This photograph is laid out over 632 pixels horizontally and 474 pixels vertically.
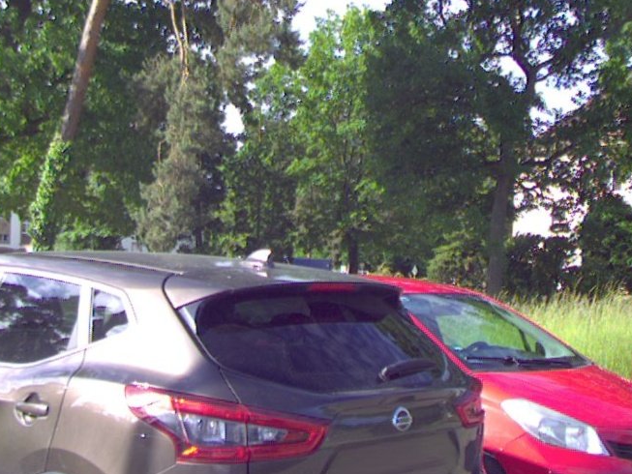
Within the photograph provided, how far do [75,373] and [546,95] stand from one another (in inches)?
1621

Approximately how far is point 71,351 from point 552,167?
1526 inches

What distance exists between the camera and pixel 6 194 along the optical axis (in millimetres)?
29346

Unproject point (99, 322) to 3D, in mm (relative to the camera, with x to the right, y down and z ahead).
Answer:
(-811, 306, 3514)

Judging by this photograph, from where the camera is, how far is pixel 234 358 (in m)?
3.12

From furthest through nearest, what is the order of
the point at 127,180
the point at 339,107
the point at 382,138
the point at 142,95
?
the point at 339,107 > the point at 382,138 > the point at 127,180 > the point at 142,95

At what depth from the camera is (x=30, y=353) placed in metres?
3.98

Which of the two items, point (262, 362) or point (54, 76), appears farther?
point (54, 76)

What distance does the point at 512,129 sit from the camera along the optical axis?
31.7 m

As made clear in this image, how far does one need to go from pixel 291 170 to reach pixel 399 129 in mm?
21301

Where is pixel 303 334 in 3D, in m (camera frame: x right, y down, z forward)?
(-0.06, 0.42, 4.24)

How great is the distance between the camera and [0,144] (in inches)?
1180

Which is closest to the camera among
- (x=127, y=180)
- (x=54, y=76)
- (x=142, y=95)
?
(x=142, y=95)

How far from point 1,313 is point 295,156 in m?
62.8

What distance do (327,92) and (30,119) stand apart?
99.7ft

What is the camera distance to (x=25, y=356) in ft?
13.0

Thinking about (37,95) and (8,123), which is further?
(37,95)

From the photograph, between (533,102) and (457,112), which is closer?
(457,112)

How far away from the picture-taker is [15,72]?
95.4 ft

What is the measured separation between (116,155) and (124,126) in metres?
4.29

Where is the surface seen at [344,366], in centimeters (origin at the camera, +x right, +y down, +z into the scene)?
(9, 43, 333)

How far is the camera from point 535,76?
36717mm

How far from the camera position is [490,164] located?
119 ft
